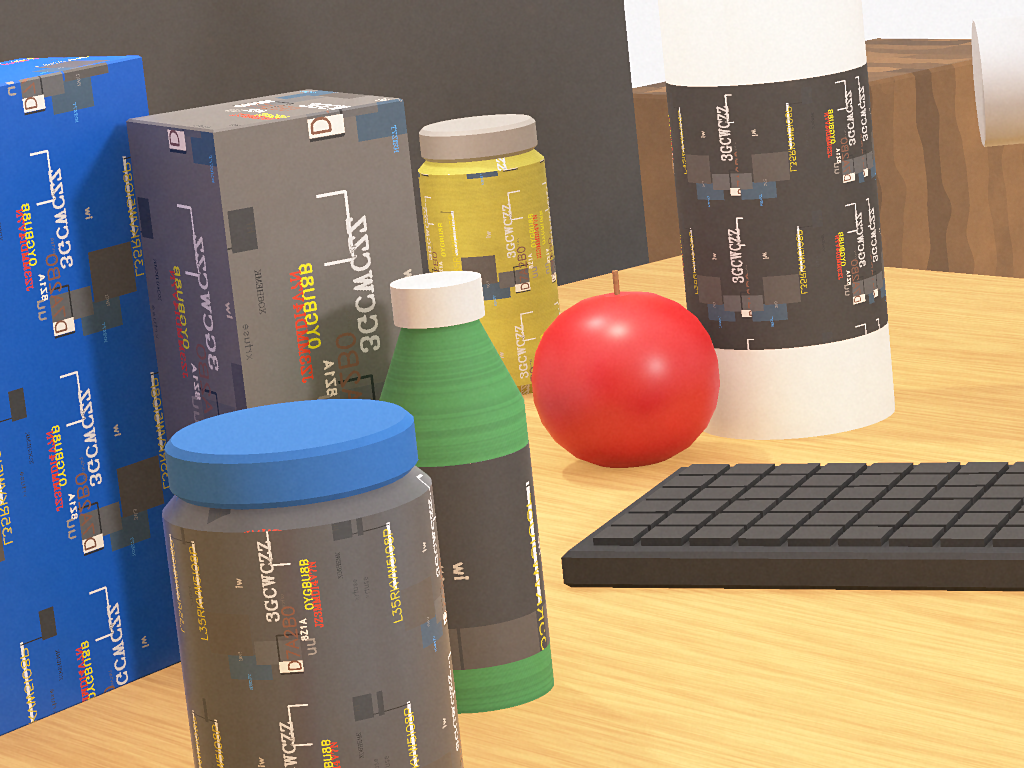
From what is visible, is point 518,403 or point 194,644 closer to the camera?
point 194,644

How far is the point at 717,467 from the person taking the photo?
129.4 cm

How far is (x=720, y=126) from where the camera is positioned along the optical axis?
4.543ft

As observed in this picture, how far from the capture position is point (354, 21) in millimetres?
1805

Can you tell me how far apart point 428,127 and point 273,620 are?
717mm

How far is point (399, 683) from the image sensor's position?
87.4 centimetres

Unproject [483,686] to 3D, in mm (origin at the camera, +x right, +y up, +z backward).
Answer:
(-9, -99, -1063)

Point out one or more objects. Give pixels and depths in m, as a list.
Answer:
- jar (309, 590): 0.860 m

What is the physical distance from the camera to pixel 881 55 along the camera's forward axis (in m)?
3.536

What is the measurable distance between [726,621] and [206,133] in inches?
9.96

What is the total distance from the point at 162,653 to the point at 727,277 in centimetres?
35.8

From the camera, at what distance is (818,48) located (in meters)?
1.376

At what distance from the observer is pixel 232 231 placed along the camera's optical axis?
1.066 m

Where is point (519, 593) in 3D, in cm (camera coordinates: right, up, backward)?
(0.2, -6.9, -106.3)

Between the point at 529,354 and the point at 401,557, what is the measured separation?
0.680 metres

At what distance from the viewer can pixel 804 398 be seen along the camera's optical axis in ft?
4.598

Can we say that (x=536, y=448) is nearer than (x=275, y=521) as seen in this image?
No
